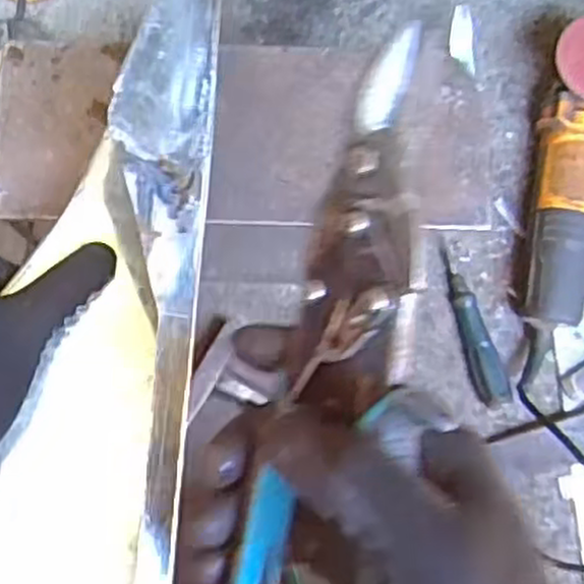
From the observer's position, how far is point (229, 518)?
31.1 centimetres

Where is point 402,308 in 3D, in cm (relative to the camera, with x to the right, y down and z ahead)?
(3.7, 0.5, 27.7)

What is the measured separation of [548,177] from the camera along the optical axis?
0.745 m

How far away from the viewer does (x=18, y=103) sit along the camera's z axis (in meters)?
0.489

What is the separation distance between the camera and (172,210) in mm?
395

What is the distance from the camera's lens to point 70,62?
1.625 feet

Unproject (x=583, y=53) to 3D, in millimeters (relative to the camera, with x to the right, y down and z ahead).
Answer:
(259, -217, 716)

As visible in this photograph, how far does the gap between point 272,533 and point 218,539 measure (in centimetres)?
2.1

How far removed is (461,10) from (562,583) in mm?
525

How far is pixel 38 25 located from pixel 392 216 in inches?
23.69

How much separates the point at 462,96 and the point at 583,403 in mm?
371

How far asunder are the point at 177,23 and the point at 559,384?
516mm

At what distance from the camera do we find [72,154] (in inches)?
19.14

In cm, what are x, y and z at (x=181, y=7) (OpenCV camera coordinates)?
(-6.3, -16.2, 42.7)

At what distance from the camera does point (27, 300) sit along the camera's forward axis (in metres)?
0.385

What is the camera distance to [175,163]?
0.401m

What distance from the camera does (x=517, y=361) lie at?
2.526 feet
